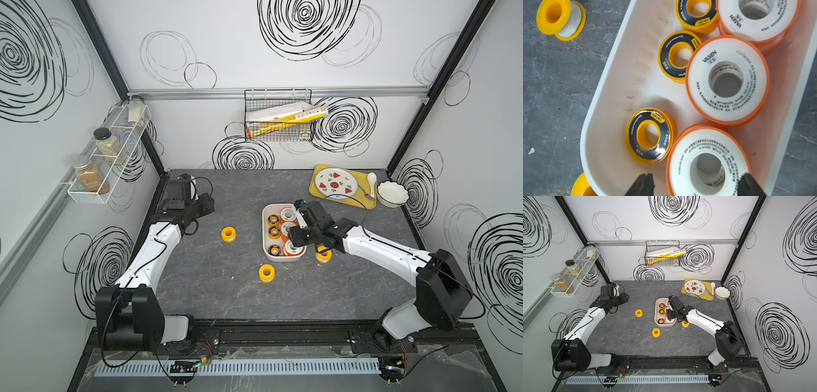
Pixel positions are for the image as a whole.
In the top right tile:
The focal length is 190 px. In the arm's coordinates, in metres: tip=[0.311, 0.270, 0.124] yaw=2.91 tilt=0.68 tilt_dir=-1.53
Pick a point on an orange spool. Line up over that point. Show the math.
Orange spool: pixel (706, 175)
Going straight down, the gripper lands at: (711, 156)
Offset right in the picture ≈ -0.006 m
Offset up in the picture ≈ -0.018 m
Picture right, in the arm's axes = (cos(yaw), sin(yaw)) = (cos(2.91), sin(2.91)) = (-0.973, 0.230)
Picture up, in the arm's axes = (-sin(yaw), cos(yaw)) = (-0.230, -0.973)
Move = offset right · picture right + offset up · picture up = -0.006 · (-0.973, 0.230) + (-0.018) · (-0.230, -0.973) = (0.010, 0.016) m
Target = tip + move = (0.311, 0.270) + (0.010, 0.016) = (0.321, 0.286) m
Length of the move = √(0.010² + 0.016²) = 0.019 m
Lined up to begin with (within 0.02 m)? 0.019 < 0.02, so yes
